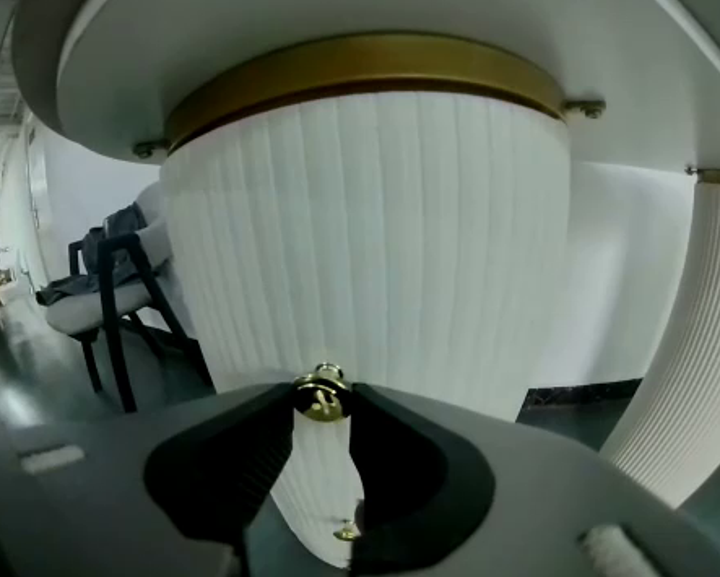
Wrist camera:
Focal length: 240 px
Distance (pixel <472, 171>, the small gold knob at <322, 390>)	101 millimetres
less depth (the small gold knob at <322, 390> vs pixel <134, 208>)	the small gold knob at <322, 390>
distance the dressing table at <360, 259> to pixel <436, 221>	31 millimetres
depth of the dressing table at <360, 259>	91 millimetres
pixel <480, 252> distance from lens	90 millimetres
pixel <298, 192> distance to camera	81 millimetres
